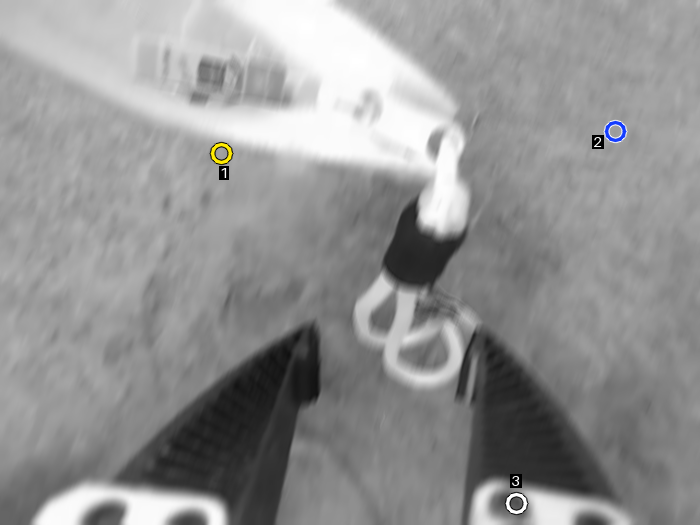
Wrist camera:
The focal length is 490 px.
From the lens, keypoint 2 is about 0.322 m away.
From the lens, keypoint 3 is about 0.076 m away.
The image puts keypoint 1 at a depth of 0.313 m.
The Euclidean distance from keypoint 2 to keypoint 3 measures 0.308 m.
